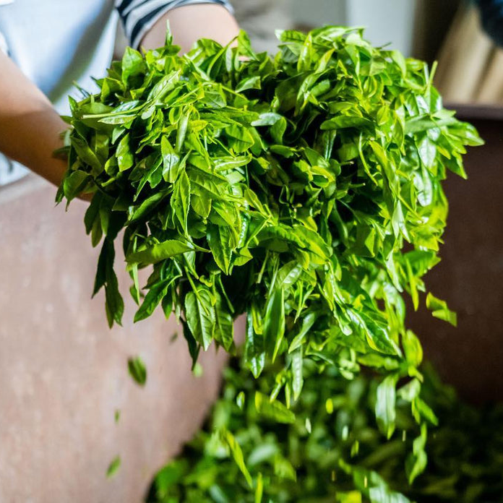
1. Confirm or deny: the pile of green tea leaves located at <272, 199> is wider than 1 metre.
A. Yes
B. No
B.
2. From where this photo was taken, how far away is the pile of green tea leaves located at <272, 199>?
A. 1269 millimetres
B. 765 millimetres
A.
